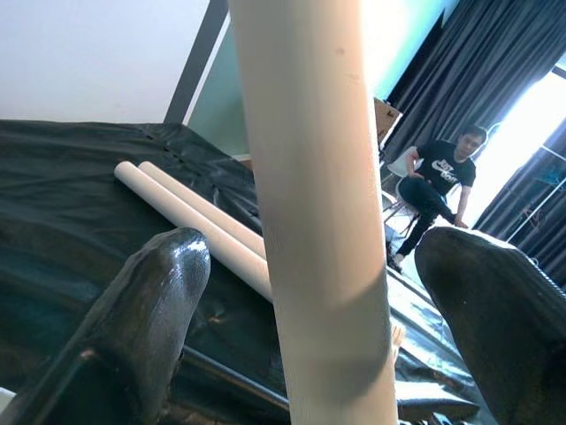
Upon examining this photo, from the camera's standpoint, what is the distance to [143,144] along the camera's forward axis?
68.4cm

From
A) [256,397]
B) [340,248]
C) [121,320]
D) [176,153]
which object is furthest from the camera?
[176,153]

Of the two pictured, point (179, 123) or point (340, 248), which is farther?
point (179, 123)

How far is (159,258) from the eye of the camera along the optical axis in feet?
0.246

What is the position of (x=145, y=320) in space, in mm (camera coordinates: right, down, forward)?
(-26, 20, 65)

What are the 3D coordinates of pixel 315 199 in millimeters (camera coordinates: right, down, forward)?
(6, -3, 79)

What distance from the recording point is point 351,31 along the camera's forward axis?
7.5 centimetres

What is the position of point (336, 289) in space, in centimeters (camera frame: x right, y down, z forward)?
(1.1, 1.8, 8.3)

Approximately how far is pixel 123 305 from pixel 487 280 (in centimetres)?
7.1

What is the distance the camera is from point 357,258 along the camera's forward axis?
0.082m

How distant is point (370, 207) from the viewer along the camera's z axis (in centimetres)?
8.3

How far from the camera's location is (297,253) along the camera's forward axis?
0.083m

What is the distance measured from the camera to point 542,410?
0.061 metres

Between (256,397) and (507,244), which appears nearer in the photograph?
(507,244)

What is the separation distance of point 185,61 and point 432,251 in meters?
0.895

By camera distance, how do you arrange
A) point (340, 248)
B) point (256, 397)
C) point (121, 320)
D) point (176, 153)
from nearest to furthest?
1. point (121, 320)
2. point (340, 248)
3. point (256, 397)
4. point (176, 153)

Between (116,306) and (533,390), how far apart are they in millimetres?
74

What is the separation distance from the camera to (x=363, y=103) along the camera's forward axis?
7.9 centimetres

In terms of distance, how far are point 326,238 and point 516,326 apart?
4.0cm

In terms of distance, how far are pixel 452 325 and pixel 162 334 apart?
6.8 cm

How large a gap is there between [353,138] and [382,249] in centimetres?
2.7

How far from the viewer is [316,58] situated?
0.073 m

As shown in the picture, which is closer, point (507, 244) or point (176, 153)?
point (507, 244)
